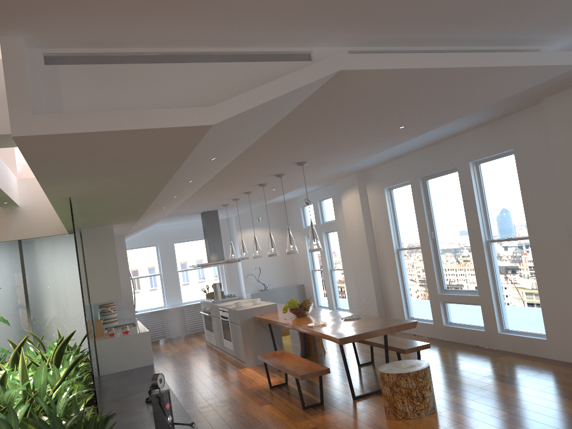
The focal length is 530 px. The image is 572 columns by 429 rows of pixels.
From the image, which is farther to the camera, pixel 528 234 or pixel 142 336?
pixel 142 336

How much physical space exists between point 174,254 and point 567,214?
8918 millimetres

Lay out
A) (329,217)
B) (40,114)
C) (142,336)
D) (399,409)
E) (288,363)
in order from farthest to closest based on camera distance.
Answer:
(329,217) → (142,336) → (288,363) → (399,409) → (40,114)

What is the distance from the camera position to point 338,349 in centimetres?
788

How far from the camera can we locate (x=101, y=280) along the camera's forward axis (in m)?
6.84

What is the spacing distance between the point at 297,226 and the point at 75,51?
9.81 m

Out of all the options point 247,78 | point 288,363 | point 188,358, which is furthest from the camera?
point 188,358

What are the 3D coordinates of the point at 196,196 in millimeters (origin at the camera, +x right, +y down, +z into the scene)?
(-1259, -247, 7460)

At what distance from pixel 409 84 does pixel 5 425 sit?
327 cm

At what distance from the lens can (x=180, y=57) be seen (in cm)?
272

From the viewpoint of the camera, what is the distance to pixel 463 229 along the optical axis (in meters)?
6.91

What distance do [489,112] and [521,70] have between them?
2224mm

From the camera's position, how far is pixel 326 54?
2.97 metres

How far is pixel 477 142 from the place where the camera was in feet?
20.9

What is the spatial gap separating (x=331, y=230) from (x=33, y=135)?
861 cm

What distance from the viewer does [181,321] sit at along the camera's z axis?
12106 millimetres

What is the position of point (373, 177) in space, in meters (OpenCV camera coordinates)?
(1.45, -0.61, 8.74)

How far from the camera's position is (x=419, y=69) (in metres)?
3.04

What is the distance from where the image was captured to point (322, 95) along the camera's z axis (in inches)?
129

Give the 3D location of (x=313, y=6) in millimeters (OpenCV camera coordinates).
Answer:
(126, -960, 2442)

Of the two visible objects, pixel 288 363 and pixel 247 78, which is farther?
pixel 288 363

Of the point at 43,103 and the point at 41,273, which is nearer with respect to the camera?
the point at 43,103

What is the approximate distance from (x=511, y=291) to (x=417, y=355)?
4.78 ft
